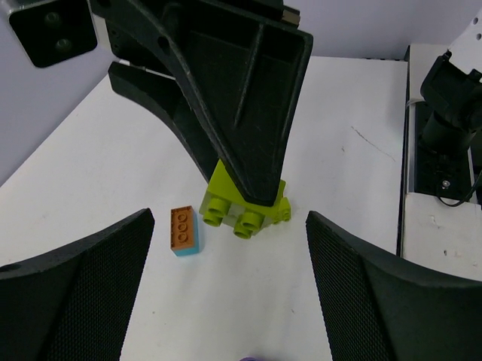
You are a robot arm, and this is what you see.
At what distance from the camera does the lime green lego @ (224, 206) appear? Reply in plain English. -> Somewhere near 12.7 centimeters.
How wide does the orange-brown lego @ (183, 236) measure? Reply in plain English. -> About 3.3 centimeters across.
